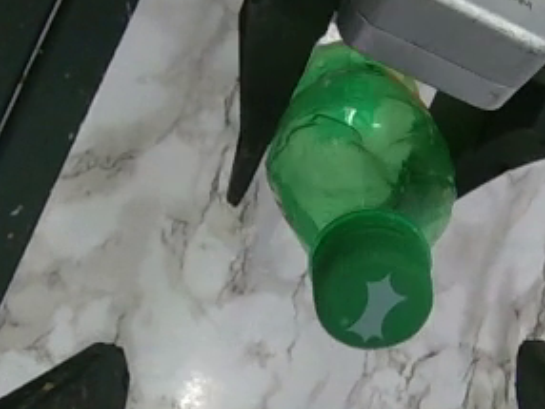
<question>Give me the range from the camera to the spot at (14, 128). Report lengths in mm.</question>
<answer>About 423 millimetres.</answer>
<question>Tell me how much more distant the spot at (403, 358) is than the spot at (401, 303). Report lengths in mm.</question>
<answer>About 274 millimetres.</answer>
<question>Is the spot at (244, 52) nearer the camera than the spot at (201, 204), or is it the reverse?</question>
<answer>The spot at (244, 52).</answer>
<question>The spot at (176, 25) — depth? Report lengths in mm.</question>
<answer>About 435 millimetres.</answer>
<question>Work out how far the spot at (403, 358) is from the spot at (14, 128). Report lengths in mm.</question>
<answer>About 259 millimetres.</answer>
